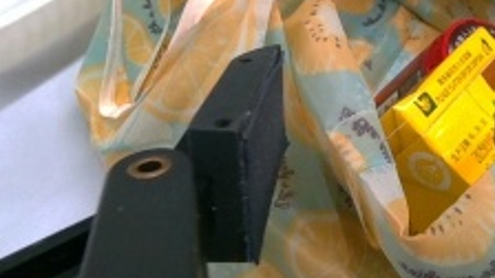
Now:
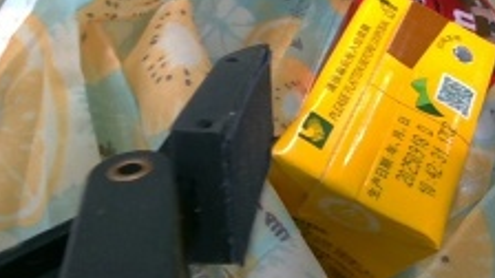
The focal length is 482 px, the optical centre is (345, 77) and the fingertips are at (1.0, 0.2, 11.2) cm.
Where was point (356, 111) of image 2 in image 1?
[453, 103]
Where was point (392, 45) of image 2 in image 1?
[484, 71]
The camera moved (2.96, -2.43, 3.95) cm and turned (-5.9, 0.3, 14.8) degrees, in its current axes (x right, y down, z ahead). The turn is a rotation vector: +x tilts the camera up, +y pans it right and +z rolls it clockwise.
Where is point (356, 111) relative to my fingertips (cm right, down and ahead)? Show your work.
Match in image 1: (453, 103)
Lens distortion: small
With the camera's turn undone = (453, 103) rotated by (5.9, -0.3, -14.8) degrees = (447, 26)
Disparity in x = 447 - 356 = 91 px
Pixels from centre = 447 - 345 = 102 px
Depth = (focal length * move right - pixels from centre * move ahead) / disparity = (482 * 2.96 - 102 * 3.95) / 91 = (1426.72 - 402.9) / 91 = 1023.82 / 91 = 11.3 cm
Right of the camera = (x - centre x) * depth / focal length = (356 - 345) * 11.3 / 482 = 0.3 cm
Down from the camera = (y - centre y) * depth / focal length = (111 - 77) * 11.3 / 482 = 0.8 cm
Offset = (right, down, depth) - fingertips = (0.3, 0.8, 11.3) - (1.0, 0.2, 11.2) = (-0.7, 0.6, 0.1) cm
Between the fingers? yes
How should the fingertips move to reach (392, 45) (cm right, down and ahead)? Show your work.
Match in image 1: (484, 71)
Lens distortion: small
With the camera's turn undone = (484, 71) rotated by (5.9, -0.3, -14.8) degrees = (470, -14)
Disparity in x = 470 - 392 = 78 px
Pixels from centre = 470 - 345 = 125 px
Depth = (focal length * move right - pixels from centre * move ahead) / disparity = (482 * 2.96 - 125 * 3.95) / 78 = (1426.72 - 493.75) / 78 = 932.97 / 78 = 12.0 cm
Right of the camera = (x - centre x) * depth / focal length = (392 - 345) * 12.0 / 482 = 1.2 cm
Down from the camera = (y - centre y) * depth / focal length = (45 - 77) * 12.0 / 482 = -0.8 cm
Offset = (right, down, depth) - fingertips = (1.2, -0.8, 12.0) - (1.0, 0.2, 11.2) = (0.2, -1.0, 0.8) cm
Between the fingers? maybe
